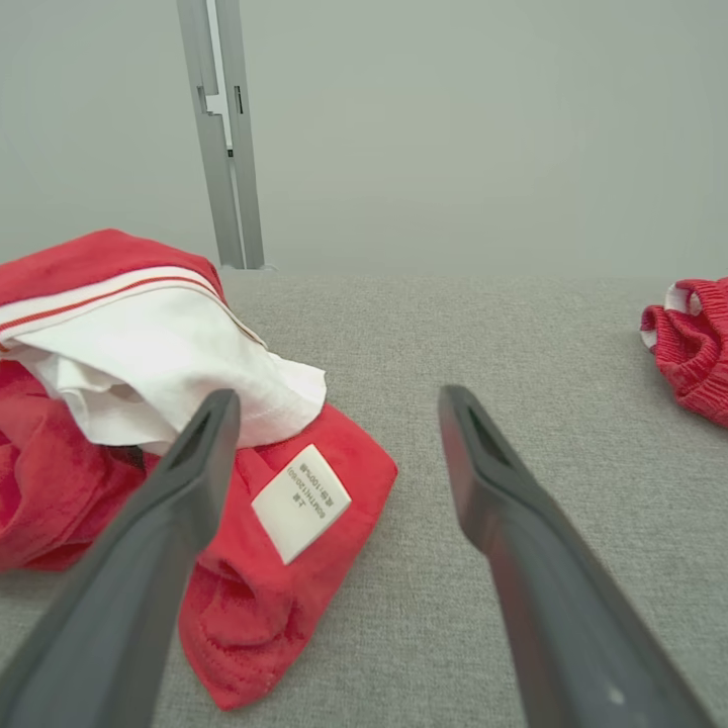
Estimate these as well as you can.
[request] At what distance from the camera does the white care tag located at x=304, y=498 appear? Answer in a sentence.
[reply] Seen from the camera, the white care tag located at x=304, y=498 lies at a depth of 16.7 cm.
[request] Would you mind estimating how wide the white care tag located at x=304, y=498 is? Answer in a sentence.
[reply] The width of the white care tag located at x=304, y=498 is 3.1 cm.
